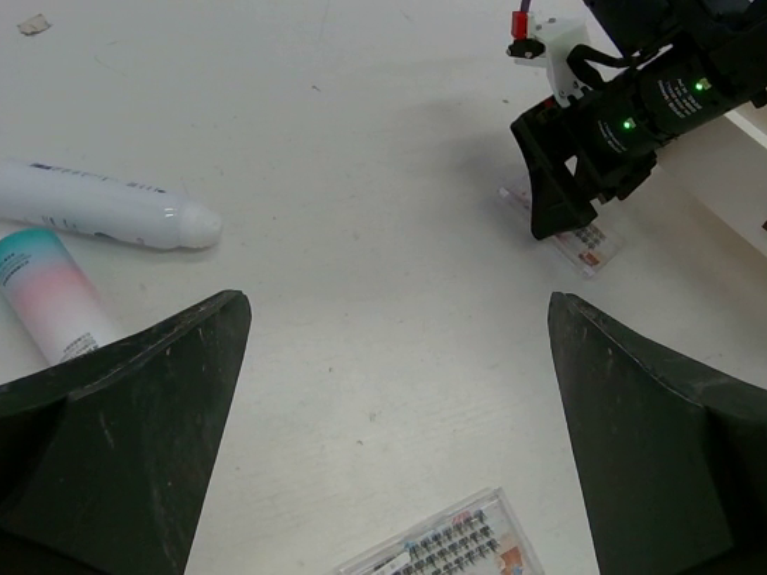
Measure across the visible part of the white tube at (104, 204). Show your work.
Physical size ≈ 4.2 cm
Edge pixels: (99, 235), (110, 178)
Apparent size = √((110 - 99)² + (235 - 178)²) = 58 px
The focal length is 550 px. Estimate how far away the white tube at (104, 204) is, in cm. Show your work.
Distance = focal length · physical size / apparent size = 550 · 4.2 / 58 = 39.8 cm
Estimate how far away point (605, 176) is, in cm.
42.3
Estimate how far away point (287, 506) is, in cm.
34.5
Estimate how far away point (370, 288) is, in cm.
44.4
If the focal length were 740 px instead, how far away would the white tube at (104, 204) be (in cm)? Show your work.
Distance = focal length · physical size / apparent size = 740 · 4.2 / 58 = 53.6 cm
